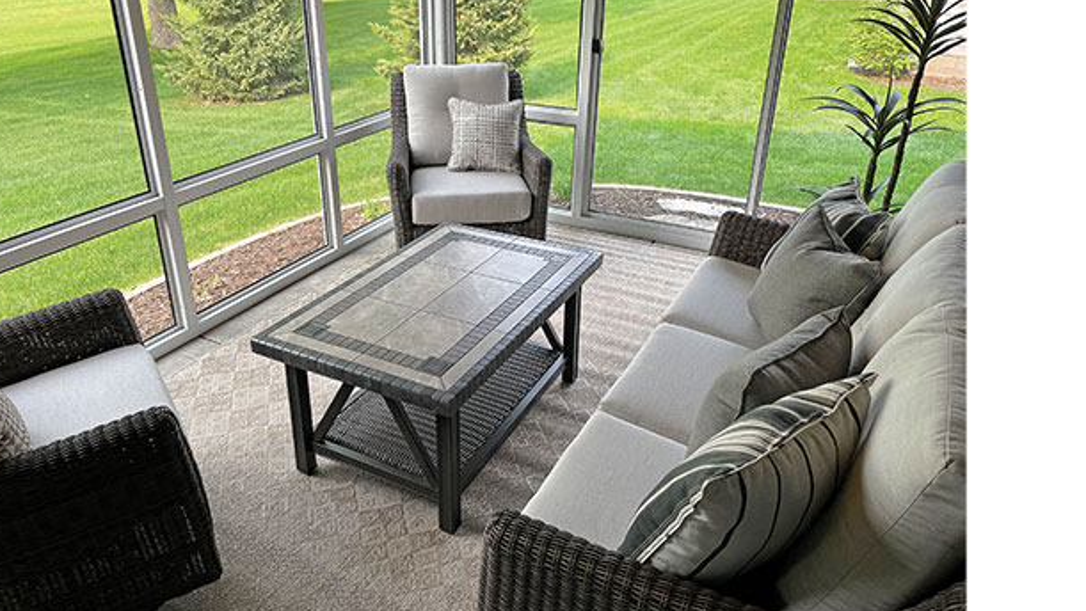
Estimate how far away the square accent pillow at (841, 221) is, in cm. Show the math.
Opposite edges: (767, 253), (883, 252)
Actual size ≈ 33.0 cm
Size in the image = sqrt((883 - 767)^2 + (253 - 252)^2) = 116 px
Focal length ≈ 740 px
Distance = focal length * actual size / size in the image = 740 * 33.0 / 116 = 210.5 cm
